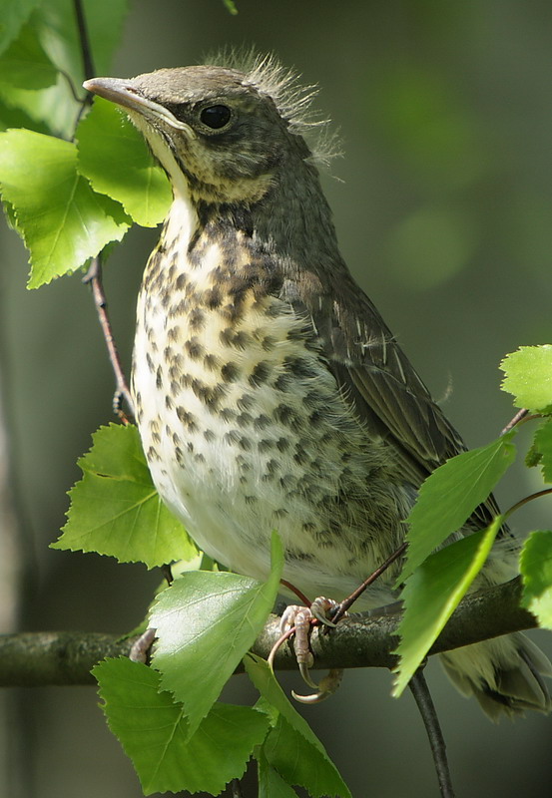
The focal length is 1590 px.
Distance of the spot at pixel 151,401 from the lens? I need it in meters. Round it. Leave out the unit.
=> 0.37
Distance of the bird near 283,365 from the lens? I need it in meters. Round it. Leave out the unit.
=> 0.36
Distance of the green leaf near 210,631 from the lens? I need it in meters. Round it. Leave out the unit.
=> 0.29
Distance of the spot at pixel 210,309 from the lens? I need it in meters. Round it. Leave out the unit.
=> 0.36
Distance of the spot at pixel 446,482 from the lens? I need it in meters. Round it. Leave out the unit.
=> 0.27
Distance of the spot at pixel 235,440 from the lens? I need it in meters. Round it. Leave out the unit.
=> 0.35
